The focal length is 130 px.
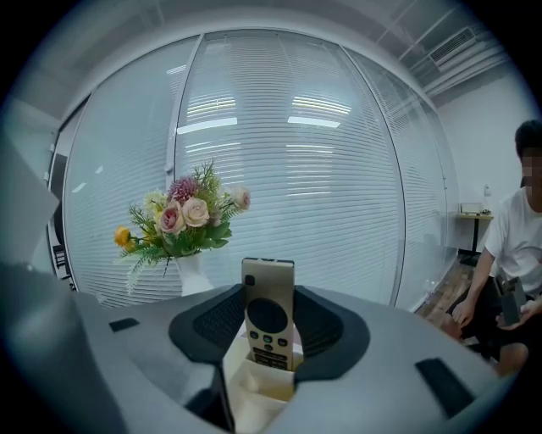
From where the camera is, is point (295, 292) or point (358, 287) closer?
point (295, 292)

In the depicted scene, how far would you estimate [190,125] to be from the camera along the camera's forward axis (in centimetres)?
37.2

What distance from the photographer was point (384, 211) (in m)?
0.50

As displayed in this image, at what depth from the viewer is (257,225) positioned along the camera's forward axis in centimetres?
42.5

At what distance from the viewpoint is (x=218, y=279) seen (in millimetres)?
411

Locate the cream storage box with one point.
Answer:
(255, 394)

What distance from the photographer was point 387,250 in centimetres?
51.5

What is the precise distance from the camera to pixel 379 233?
49.8cm

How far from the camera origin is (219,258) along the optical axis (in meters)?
0.41

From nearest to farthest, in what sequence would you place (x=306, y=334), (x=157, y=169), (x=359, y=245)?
1. (x=306, y=334)
2. (x=157, y=169)
3. (x=359, y=245)

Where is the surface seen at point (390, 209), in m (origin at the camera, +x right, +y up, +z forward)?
(0.601, 0.057, 0.505)

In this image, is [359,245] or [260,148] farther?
[359,245]

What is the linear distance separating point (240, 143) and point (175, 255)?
1.303ft

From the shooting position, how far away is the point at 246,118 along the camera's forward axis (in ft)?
1.32

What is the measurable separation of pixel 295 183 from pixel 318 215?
0.14 metres

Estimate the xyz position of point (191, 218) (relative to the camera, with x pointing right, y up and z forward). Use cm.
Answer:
(-10.2, 0.4, 15.0)

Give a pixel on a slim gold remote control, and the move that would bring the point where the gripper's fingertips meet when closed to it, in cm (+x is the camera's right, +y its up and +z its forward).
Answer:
[268,316], offset (0.5, -2.5, -1.5)

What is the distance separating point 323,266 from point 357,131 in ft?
2.09

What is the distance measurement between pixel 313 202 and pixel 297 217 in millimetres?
82
